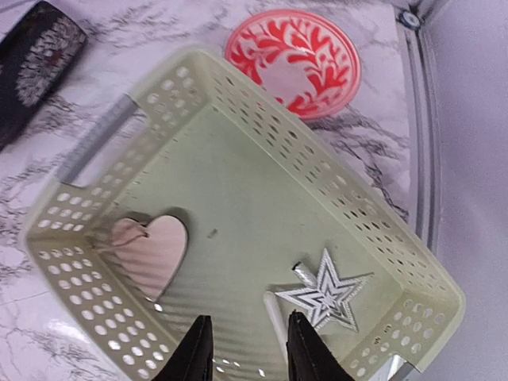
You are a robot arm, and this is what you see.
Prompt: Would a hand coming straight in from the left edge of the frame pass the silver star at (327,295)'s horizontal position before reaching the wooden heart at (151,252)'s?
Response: no

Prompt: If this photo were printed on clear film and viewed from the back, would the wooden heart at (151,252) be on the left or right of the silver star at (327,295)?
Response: right

